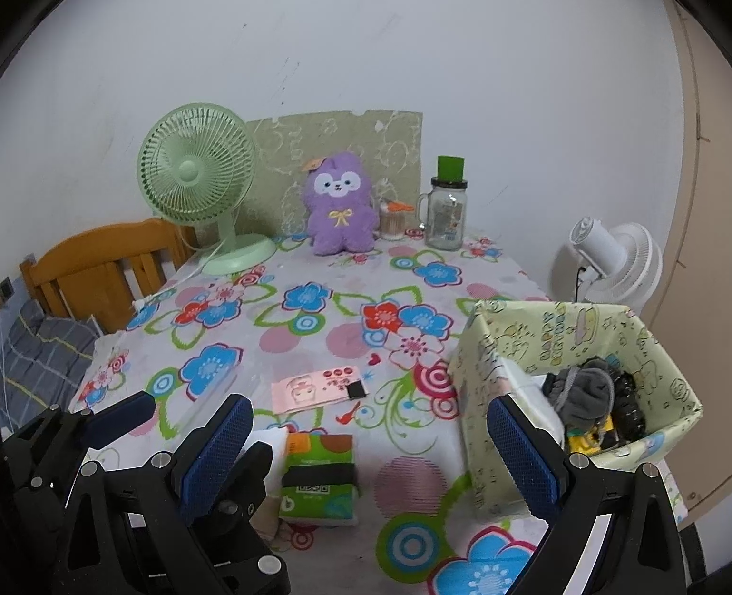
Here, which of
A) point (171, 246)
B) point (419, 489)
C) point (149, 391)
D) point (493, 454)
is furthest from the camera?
point (171, 246)

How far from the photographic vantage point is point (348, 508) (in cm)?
15.9

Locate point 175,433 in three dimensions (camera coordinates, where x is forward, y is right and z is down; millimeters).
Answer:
(223, -191, 132)

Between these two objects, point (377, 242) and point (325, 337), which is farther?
point (377, 242)

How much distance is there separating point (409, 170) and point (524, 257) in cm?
41.1

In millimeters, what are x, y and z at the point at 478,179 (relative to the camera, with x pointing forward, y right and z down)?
(629, 267, -286)

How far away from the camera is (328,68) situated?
48.1cm

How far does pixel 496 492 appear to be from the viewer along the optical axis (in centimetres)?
13.3

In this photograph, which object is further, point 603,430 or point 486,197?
point 486,197

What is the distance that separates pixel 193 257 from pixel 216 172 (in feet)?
0.941

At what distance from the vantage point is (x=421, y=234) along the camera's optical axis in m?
0.650

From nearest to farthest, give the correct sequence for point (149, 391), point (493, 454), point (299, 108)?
point (493, 454), point (149, 391), point (299, 108)

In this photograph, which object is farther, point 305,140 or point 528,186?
point 528,186

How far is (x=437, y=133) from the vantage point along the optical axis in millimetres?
572

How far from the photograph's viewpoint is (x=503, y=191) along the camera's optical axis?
64.4cm

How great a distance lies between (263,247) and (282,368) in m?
0.335

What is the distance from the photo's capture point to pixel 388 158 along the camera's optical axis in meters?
0.602

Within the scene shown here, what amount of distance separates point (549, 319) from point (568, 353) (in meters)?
0.058

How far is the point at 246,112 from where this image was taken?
51.3cm

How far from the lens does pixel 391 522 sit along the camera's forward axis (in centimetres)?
16.5

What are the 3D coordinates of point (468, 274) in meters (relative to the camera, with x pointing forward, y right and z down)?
(0.480, 0.175, -0.041)

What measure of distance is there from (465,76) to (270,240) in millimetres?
578

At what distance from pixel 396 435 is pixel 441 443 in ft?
0.129
